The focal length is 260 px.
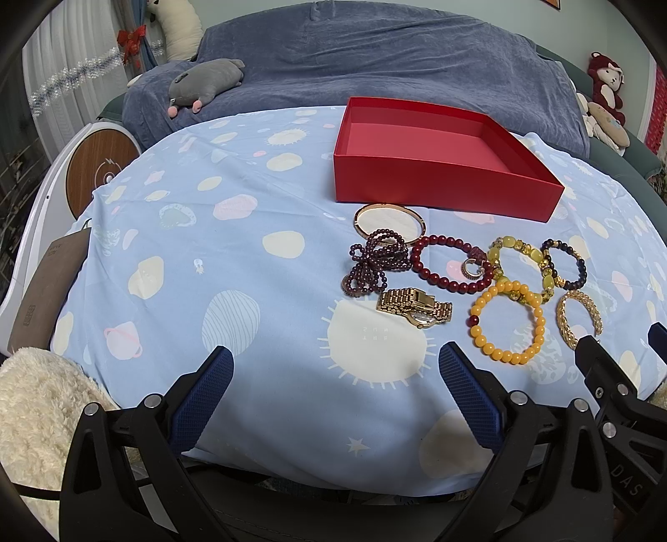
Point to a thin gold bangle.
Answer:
[389,209]

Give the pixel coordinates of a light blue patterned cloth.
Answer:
(208, 258)

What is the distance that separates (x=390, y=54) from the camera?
2.897 feet

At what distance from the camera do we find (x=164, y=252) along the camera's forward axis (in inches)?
7.95

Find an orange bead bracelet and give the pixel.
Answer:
(506, 357)

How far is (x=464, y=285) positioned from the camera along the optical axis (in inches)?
6.36

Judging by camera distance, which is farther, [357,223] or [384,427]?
[357,223]

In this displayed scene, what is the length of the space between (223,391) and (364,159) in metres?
0.19

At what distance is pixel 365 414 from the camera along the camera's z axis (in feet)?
0.39

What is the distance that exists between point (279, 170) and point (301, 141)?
0.09 metres

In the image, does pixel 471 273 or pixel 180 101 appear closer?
pixel 471 273

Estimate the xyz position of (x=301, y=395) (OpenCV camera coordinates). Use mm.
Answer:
(-18, 67, 126)

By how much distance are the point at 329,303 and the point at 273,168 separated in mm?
202

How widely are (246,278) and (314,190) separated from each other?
0.390 ft

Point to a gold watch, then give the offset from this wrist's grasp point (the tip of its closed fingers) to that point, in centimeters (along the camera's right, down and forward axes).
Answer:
(413, 306), offset (4.8, -1.3, 1.8)

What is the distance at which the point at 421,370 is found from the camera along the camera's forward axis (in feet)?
0.43

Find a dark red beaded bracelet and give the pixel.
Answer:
(429, 273)

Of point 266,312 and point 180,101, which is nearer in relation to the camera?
point 266,312

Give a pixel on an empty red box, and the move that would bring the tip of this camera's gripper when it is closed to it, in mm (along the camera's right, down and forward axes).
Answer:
(437, 183), offset (90, -111, 70)

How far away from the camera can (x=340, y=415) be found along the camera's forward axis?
11.8 cm

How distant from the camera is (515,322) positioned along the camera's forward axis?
144 mm

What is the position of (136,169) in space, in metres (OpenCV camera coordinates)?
(-0.388, -0.199, 0.364)

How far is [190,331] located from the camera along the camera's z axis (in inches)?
5.97
